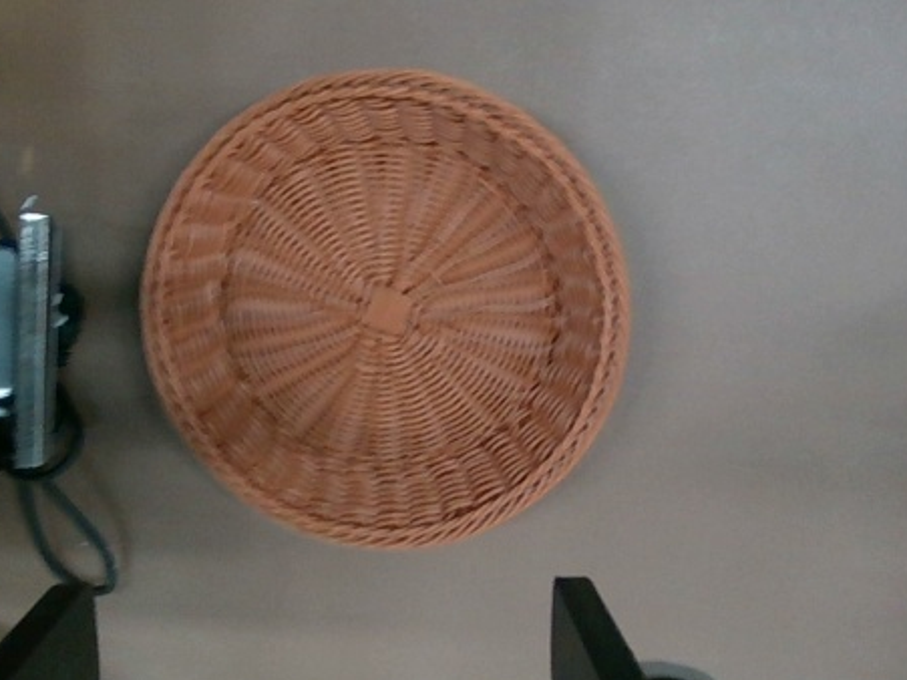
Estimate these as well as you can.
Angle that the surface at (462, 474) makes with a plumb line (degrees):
45
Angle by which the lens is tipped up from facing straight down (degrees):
13
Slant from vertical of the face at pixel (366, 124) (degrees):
33
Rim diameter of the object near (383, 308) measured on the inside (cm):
27.2
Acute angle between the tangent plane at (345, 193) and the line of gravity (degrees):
88
